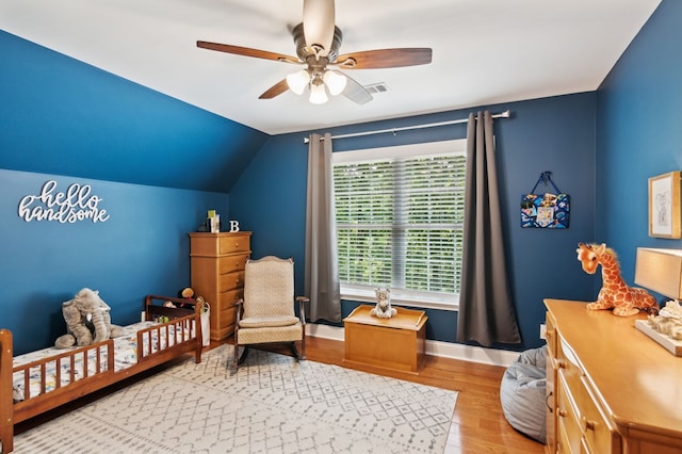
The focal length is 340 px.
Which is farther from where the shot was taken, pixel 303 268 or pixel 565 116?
pixel 303 268

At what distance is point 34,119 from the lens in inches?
99.0

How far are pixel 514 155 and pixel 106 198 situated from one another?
13.2ft

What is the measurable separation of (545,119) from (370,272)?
7.62ft

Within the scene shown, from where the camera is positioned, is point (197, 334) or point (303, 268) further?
point (303, 268)

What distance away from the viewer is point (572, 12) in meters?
1.84

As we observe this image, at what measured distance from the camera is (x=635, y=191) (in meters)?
2.11

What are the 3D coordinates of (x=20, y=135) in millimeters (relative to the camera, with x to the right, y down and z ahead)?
(-2416, -688, 2537)

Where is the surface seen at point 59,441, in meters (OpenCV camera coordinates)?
(-1.77, 1.34, 2.11)

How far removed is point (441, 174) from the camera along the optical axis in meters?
3.57

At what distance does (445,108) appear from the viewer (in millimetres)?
3383

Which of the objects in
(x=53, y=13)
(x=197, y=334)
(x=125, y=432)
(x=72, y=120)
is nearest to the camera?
(x=53, y=13)

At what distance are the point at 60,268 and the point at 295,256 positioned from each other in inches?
91.8

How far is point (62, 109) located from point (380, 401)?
10.9ft

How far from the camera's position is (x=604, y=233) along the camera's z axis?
268cm

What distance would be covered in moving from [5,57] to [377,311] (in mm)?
3416

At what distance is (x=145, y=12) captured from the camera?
1811mm

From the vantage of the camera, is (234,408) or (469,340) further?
(469,340)

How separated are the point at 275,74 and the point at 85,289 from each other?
8.22ft

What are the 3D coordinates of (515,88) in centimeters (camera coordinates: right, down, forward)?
(150, -119, 290)

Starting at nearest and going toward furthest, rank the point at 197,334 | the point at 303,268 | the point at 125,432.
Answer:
the point at 125,432 < the point at 197,334 < the point at 303,268

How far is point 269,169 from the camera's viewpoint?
4469 millimetres

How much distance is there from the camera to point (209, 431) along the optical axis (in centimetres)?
223
